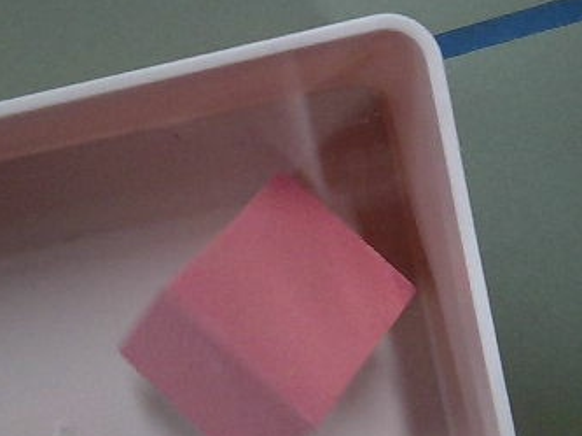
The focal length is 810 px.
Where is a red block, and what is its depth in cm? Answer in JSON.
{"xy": [264, 328], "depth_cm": 25.9}
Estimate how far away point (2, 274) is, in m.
0.32
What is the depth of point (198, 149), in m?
0.32
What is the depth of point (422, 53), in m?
0.21
